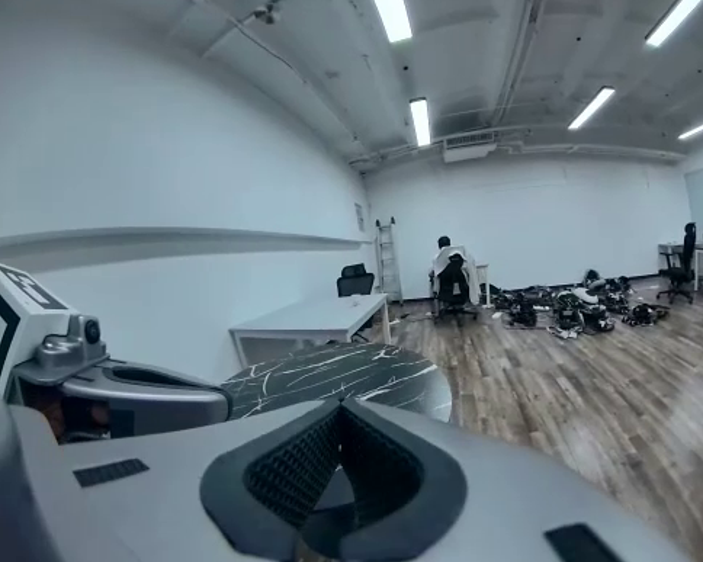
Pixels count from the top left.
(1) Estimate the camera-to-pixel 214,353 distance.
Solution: 1.35m
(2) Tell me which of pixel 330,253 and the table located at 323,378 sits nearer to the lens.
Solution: The table located at 323,378
